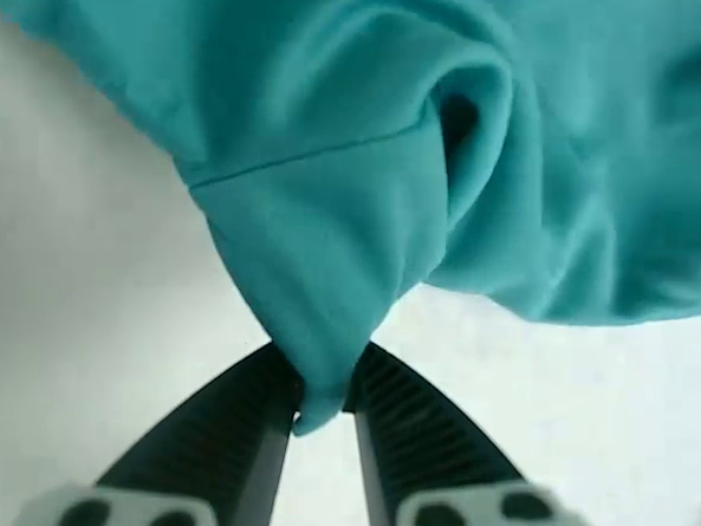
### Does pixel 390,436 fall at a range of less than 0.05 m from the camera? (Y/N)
N

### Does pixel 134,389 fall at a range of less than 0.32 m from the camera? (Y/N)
Y

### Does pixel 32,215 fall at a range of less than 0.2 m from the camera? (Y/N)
Y

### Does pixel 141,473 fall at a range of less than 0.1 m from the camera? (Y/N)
Y

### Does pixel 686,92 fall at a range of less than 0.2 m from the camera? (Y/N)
Y

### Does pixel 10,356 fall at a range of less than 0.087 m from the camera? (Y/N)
N

